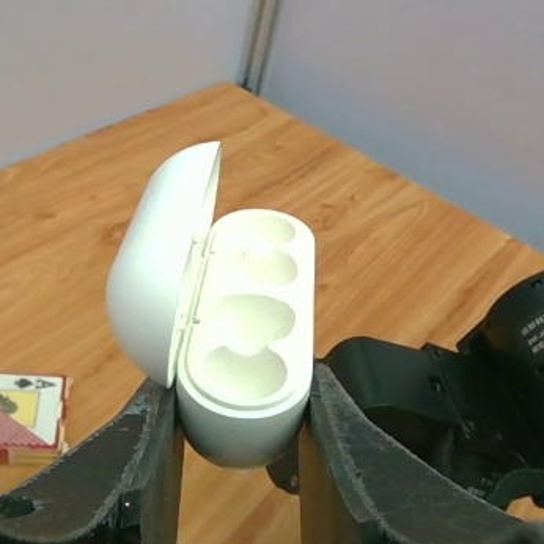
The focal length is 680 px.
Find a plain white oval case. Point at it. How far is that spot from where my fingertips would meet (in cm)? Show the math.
Where the fingertips would meet: at (244, 375), depth ≈ 14.9 cm
Plain white oval case: at (208, 293), depth ≈ 12.5 cm
Forward = object depth - fingertip depth = 12.5 - 14.9 = -2.4 cm
Right of the fingertips ≈ -0.6 cm
Down from the fingertips ≈ -1.8 cm
Total distance = sqrt(forward^2 + right^2 + down^2) = sqrt((-2.4)^2 + (-0.6)^2 + (-1.8)^2) = 3.1 cm
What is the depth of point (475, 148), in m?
0.848
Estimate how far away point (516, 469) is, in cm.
26.1
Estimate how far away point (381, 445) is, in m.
0.099
